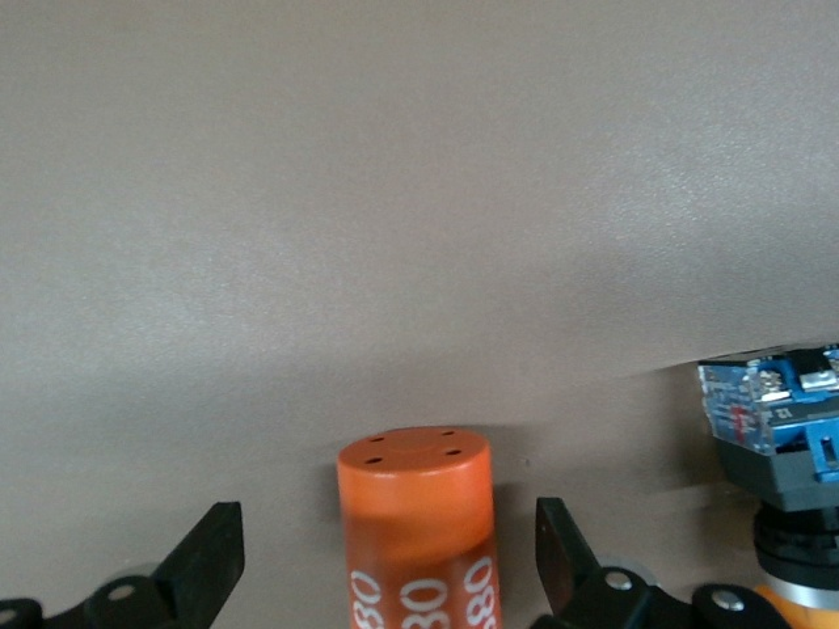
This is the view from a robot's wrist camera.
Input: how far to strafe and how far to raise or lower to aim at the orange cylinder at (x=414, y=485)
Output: 0.8 centimeters to the right, 2.3 centimeters up
